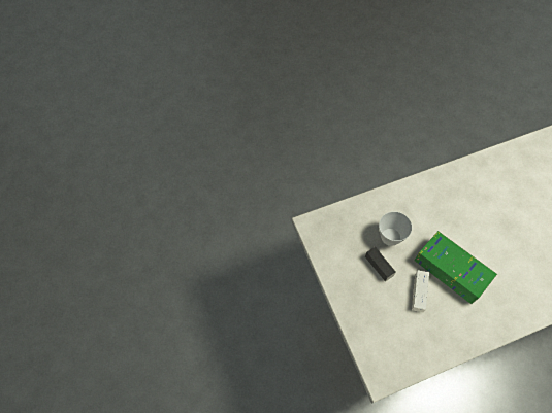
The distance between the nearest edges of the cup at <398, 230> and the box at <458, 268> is 4.5 cm.
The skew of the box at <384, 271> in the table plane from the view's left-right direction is 57 degrees.
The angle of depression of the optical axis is 61 degrees.
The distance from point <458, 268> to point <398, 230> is 18.4 cm.
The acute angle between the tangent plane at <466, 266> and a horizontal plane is 0 degrees.
